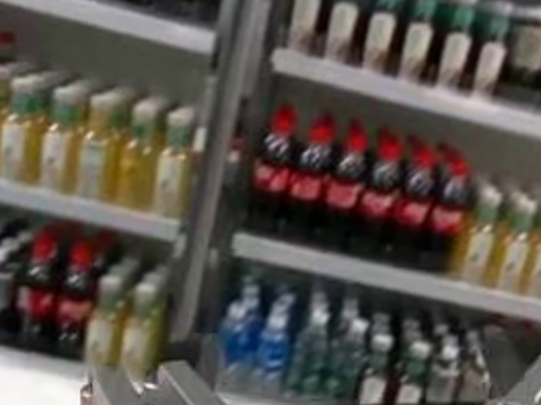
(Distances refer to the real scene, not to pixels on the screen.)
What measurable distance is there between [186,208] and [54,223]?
0.381m

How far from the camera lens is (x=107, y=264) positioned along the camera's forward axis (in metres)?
1.453

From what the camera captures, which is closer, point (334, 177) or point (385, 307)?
point (334, 177)

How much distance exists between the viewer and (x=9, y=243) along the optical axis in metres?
1.437

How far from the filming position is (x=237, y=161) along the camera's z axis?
121.6cm

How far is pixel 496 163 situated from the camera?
1.590m

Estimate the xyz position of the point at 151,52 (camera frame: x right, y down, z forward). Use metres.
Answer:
(-0.260, -0.334, 1.603)

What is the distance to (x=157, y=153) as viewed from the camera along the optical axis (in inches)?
52.64

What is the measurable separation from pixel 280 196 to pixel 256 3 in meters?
0.363

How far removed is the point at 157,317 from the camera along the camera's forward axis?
54.49 inches

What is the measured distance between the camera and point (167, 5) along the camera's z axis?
1329 mm

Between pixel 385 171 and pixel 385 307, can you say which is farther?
pixel 385 307

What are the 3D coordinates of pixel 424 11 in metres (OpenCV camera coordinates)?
(0.290, -0.356, 1.267)

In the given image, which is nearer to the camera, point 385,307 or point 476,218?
point 476,218

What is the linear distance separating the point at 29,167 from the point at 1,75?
17.8 cm

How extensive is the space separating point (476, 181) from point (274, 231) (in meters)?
0.425

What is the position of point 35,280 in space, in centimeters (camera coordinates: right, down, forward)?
(-44.0, 15.1, 136.6)

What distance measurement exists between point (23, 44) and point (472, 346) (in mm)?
1182

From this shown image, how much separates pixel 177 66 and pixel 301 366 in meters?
0.730

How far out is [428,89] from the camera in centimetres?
127.1

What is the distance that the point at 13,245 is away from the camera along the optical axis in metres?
1.434
